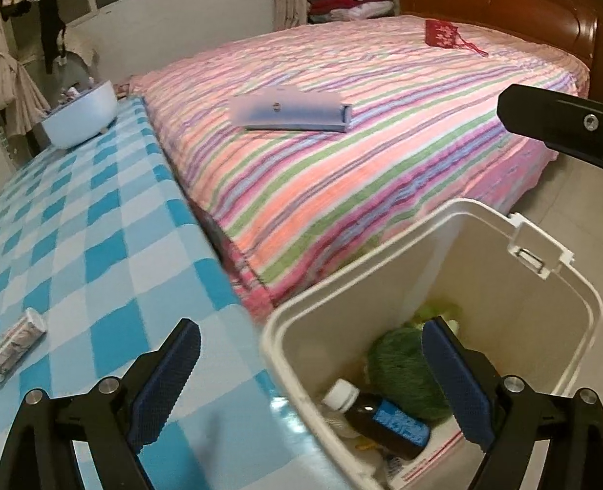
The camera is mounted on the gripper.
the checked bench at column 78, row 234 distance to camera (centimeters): 30
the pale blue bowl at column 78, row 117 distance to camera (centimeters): 51
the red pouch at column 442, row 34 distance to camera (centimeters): 72
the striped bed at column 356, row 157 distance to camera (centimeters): 31
